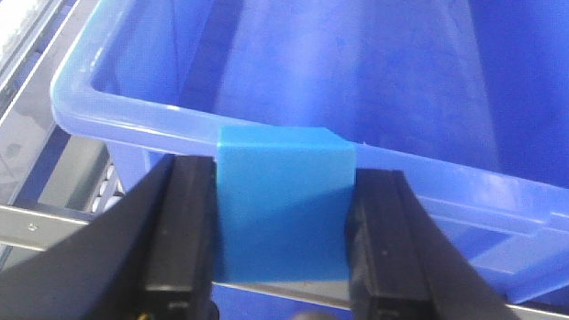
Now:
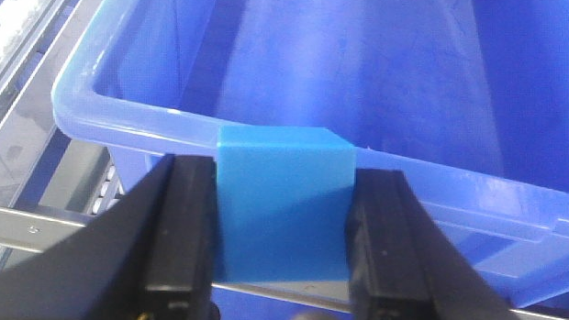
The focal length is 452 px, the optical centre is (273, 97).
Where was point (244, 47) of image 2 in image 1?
[242, 45]
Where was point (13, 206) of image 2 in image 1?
[12, 204]
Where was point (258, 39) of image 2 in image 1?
[256, 38]
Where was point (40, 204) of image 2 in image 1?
[40, 201]
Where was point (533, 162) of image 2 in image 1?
[529, 159]
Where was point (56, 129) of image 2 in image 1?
[55, 127]
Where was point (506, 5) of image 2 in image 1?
[502, 4]
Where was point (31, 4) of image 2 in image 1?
[30, 3]
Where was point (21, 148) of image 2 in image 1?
[20, 146]
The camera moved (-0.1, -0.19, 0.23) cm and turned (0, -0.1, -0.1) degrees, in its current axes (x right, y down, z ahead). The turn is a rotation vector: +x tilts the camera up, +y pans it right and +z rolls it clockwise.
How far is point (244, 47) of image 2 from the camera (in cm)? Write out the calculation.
Same point in image 1: (242, 45)
Lens distortion: small
Corrected for the turn = (242, 45) rotated by (0, 0.1, 0.1) degrees = (243, 45)
Disparity in y = 45 - 47 = -2 px, too small to triangulate
Estimated depth ≈ 46.6 cm
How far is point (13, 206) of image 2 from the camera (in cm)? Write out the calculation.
Same point in image 1: (12, 204)
Lens distortion: small
Corrected for the turn = (12, 204) rotated by (0, 0.1, 0.1) degrees = (13, 203)
Disparity in y = 203 - 206 = -3 px, too small to triangulate
Estimated depth ≈ 32.0 cm
